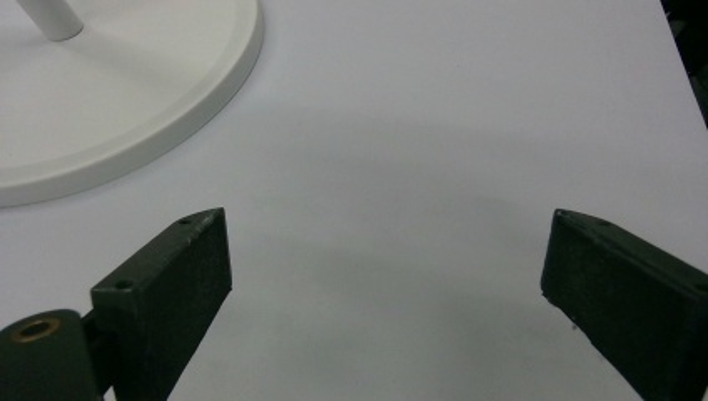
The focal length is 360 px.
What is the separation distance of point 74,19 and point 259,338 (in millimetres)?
191

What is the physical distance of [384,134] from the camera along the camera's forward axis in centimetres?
16.0

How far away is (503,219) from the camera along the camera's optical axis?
137 mm

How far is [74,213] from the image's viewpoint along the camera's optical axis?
0.141 metres

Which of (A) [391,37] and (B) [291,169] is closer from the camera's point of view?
(B) [291,169]

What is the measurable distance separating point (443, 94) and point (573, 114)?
60mm

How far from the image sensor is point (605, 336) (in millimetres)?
74

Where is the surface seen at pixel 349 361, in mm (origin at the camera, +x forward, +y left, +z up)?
(112, 1, -50)

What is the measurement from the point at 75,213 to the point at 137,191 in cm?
2.4

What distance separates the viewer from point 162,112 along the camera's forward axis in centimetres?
15.6

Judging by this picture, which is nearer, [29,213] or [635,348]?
[635,348]

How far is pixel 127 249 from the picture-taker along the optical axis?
0.133m

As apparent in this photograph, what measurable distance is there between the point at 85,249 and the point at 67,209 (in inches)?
0.87

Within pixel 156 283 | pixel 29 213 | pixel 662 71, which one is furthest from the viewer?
pixel 662 71

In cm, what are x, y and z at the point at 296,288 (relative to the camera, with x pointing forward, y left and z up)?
(12.4, 2.0, -3.0)

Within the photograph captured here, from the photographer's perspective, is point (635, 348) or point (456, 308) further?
point (456, 308)

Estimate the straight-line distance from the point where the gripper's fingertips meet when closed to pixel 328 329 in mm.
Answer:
40

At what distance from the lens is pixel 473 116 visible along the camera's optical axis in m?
0.166

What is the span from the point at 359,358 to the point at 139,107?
139mm

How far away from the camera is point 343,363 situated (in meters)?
0.112

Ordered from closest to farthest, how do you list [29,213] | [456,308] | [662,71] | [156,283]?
1. [156,283]
2. [456,308]
3. [29,213]
4. [662,71]

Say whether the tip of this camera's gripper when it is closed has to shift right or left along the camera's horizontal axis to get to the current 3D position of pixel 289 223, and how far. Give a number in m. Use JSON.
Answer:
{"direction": "left", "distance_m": 0.033}

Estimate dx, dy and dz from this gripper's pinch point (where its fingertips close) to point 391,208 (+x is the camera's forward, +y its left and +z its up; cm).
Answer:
(2.8, -0.6, 0.3)

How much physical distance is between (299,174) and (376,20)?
0.112 meters

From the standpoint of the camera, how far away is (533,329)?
11.6cm

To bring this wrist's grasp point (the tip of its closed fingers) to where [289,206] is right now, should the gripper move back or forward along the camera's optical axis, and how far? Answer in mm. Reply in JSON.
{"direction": "forward", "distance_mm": 29}

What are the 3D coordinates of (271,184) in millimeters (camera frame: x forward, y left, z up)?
(147, 33, 6)
